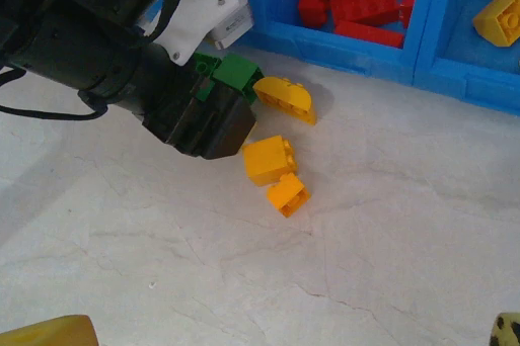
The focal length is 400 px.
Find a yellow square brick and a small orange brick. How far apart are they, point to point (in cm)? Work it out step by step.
Yellow square brick: pixel (269, 159), depth ≈ 35.8 cm
Small orange brick: pixel (288, 194), depth ≈ 34.4 cm
Offset across the image ≈ 3.6 cm
Depth offset = 35.8 - 34.4 = 1.4 cm
Total distance = sqrt(offset across the image^2 + depth offset^2) = sqrt(3.6^2 + 1.4^2) = 3.9 cm
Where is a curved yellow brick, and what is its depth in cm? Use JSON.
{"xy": [286, 100], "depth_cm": 37.4}
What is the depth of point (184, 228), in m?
0.393
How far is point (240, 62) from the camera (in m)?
0.399
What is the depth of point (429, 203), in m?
0.344
